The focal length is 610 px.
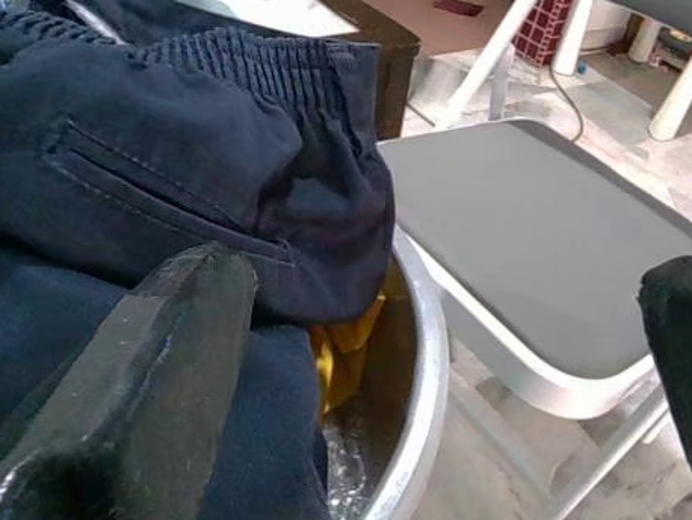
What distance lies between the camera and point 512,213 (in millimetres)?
637

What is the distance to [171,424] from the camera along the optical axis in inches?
2.85

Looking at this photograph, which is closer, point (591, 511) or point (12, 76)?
point (12, 76)

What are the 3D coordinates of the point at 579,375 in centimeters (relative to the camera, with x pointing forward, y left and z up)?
(47.5, -18.6, -9.2)

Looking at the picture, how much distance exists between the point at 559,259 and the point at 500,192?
115 millimetres

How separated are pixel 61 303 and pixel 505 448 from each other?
692 mm

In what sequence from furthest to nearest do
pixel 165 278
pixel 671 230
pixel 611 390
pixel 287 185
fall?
pixel 671 230 > pixel 611 390 > pixel 287 185 > pixel 165 278

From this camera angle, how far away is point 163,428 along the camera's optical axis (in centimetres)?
7.1

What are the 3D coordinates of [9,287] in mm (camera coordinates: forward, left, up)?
(148, 77, -6)

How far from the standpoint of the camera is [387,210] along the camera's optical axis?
0.241 meters

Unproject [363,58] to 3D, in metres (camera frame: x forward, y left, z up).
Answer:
(0.229, -0.007, 0.075)

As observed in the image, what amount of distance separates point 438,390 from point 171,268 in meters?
0.170

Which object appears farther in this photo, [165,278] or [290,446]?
[290,446]

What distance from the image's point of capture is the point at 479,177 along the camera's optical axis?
2.241ft

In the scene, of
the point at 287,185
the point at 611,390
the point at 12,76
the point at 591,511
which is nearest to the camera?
the point at 12,76

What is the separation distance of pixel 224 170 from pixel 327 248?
0.059 meters

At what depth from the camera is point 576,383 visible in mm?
470

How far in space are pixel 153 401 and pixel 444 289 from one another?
18.89 inches

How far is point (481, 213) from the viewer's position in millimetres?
626

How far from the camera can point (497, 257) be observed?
0.573 metres

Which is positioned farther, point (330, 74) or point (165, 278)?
point (330, 74)

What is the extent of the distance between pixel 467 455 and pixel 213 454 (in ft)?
2.807

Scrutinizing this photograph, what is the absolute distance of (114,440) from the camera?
0.062 metres
